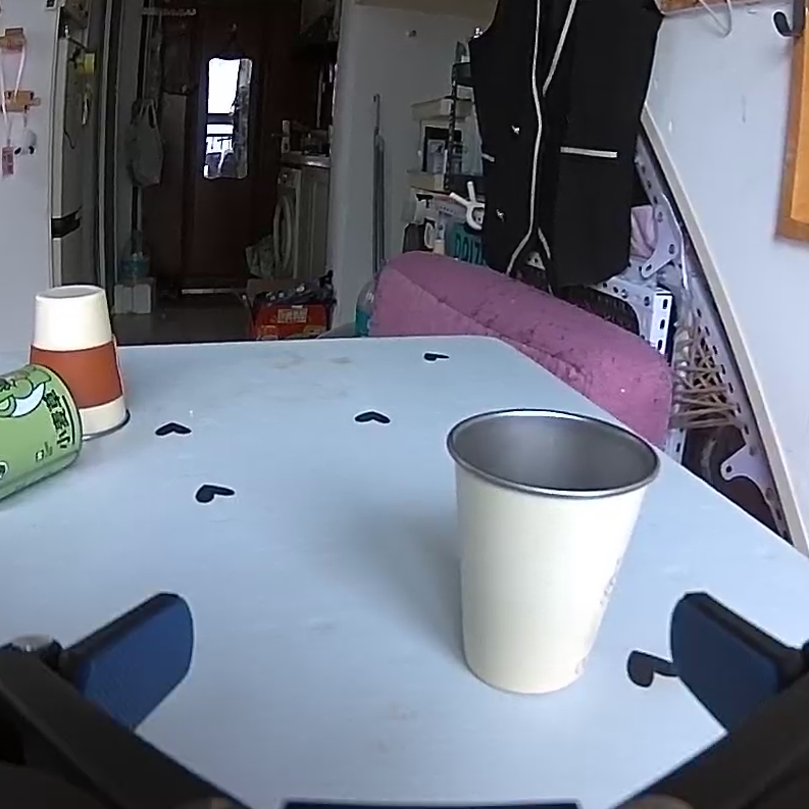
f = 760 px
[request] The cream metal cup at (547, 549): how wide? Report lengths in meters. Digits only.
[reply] 0.066
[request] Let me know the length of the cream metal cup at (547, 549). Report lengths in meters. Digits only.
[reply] 0.118
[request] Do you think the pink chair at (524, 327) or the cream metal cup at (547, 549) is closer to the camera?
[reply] cream metal cup
